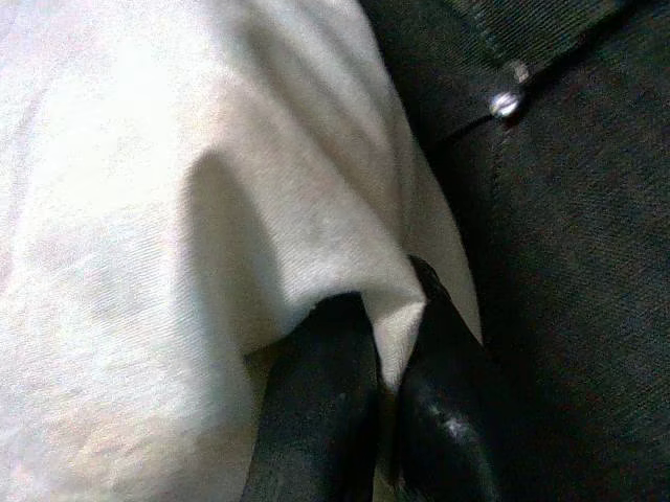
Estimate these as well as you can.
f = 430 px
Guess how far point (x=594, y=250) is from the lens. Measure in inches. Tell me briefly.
Relative to the camera, point (x=594, y=250) sits at a depth of 4in.
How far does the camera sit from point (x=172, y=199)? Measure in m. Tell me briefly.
Point (x=172, y=199) sits 0.06m from the camera.
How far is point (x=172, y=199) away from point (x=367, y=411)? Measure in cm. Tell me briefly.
The 3D distance between point (x=172, y=199) and point (x=367, y=411) comes to 4cm.
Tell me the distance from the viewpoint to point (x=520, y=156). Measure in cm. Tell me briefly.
Seen from the camera, point (x=520, y=156) lies at a depth of 13cm.
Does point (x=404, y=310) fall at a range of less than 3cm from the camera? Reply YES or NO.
NO
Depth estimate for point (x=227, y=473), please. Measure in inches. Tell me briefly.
Seen from the camera, point (x=227, y=473) lies at a depth of 3in.
